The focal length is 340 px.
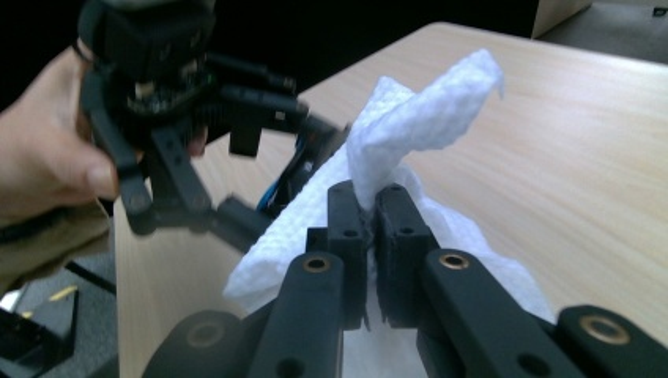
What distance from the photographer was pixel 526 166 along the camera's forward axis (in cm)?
31.4

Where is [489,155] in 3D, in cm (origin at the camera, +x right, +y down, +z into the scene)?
(15.5, -3.4, 33.7)

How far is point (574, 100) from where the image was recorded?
35.8 cm

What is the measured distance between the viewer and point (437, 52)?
0.517 m

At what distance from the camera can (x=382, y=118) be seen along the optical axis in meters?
0.095

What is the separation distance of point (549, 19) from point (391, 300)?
221.6 cm

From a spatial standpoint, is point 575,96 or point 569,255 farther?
point 575,96

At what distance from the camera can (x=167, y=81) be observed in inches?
5.66

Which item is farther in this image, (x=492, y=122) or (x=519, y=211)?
(x=492, y=122)

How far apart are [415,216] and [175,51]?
0.112 metres

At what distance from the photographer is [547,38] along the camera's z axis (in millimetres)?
1758

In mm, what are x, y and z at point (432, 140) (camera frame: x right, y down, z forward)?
(27, -13, 92)

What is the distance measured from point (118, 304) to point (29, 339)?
1.190m

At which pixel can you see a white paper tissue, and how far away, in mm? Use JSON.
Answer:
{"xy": [418, 118], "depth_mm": 88}

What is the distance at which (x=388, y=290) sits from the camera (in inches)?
3.11

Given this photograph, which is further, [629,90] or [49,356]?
[49,356]

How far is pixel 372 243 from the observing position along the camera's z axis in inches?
3.73

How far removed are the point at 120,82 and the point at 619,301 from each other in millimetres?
303
